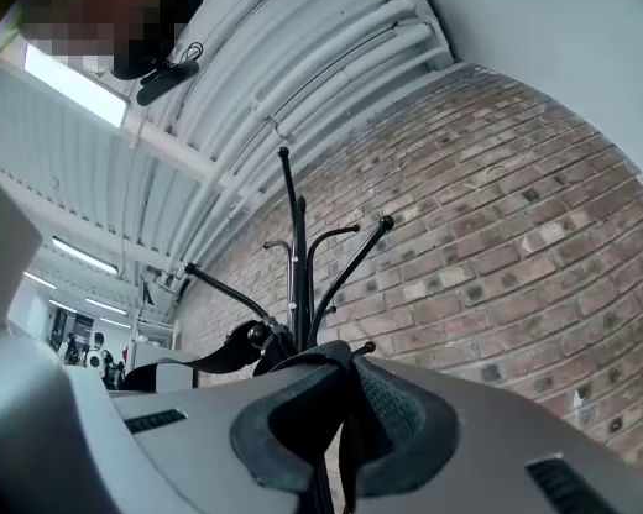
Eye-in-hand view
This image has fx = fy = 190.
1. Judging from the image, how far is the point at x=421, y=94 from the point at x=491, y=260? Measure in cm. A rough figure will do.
About 97 cm, straight-line.
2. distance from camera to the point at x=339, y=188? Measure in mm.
The depth is 837 mm.
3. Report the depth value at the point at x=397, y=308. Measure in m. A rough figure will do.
The camera is 0.45 m from the point at x=397, y=308.
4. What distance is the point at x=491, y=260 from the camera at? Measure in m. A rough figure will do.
It's about 0.33 m away.
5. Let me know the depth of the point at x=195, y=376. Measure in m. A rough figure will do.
That's 1.34 m.
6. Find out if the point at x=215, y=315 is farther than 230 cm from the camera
no
